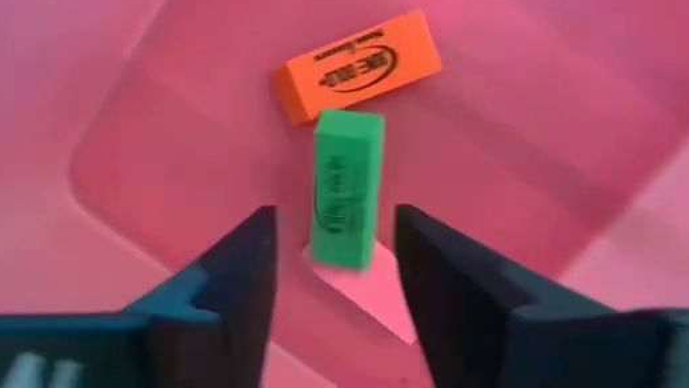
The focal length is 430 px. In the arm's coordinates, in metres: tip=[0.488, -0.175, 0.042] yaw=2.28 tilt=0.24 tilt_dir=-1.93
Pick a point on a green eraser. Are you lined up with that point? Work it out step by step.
Green eraser: pixel (349, 132)
Going straight down, the gripper lands at: (344, 202)
Error right in the image ≈ 0.001 m
Error up in the image ≈ 0.021 m
Image right, in the arm's axes = (cos(yaw), sin(yaw)) = (cos(2.28), sin(2.28)) = (-0.651, 0.759)
Image up, in the arm's axes = (-sin(yaw), cos(yaw)) = (-0.759, -0.651)
Move = error right × image right + error up × image up = 0.001 × (-0.651, 0.759) + 0.021 × (-0.759, -0.651) = (-0.017, -0.013) m
Goal = tip + move = (0.488, -0.175) + (-0.017, -0.013) = (0.471, -0.188) m
Length of the move = √((-0.017)² + (-0.013)²) = 0.021 m
Lined up (within 0.02 m)? 0.021 ≥ 0.02, so no
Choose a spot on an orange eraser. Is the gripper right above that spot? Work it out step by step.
Orange eraser: pixel (385, 56)
Going straight down, the gripper lands at: (344, 202)
Error right in the image ≈ 0.012 m
Error up in the image ≈ 0.043 m
Image right, in the arm's axes = (cos(yaw), sin(yaw)) = (cos(2.28), sin(2.28)) = (-0.651, 0.759)
Image up, in the arm's axes = (-sin(yaw), cos(yaw)) = (-0.759, -0.651)
Move = error right × image right + error up × image up = 0.012 × (-0.651, 0.759) + 0.043 × (-0.759, -0.651) = (-0.040, -0.019) m
Goal = tip + move = (0.488, -0.175) + (-0.040, -0.019) = (0.448, -0.194) m
Length of the move = √((-0.040)² + (-0.019)²) = 0.044 m
Lined up (within 0.02 m)? 0.044 ≥ 0.02, so no
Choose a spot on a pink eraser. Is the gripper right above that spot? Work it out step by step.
Pink eraser: pixel (369, 287)
Going straight down, the gripper lands at: (344, 202)
Error right in the image ≈ 0.009 m
Error up in the image ≈ -0.034 m
Image right, in the arm's axes = (cos(yaw), sin(yaw)) = (cos(2.28), sin(2.28)) = (-0.651, 0.759)
Image up, in the arm's axes = (-sin(yaw), cos(yaw)) = (-0.759, -0.651)
Move = error right × image right + error up × image up = 0.009 × (-0.651, 0.759) + (-0.034) × (-0.759, -0.651) = (0.020, 0.029) m
Goal = tip + move = (0.488, -0.175) + (0.020, 0.029) = (0.508, -0.146) m
Length of the move = √(0.020² + 0.029²) = 0.035 m
Lined up (within 0.02 m)? 0.035 ≥ 0.02, so no
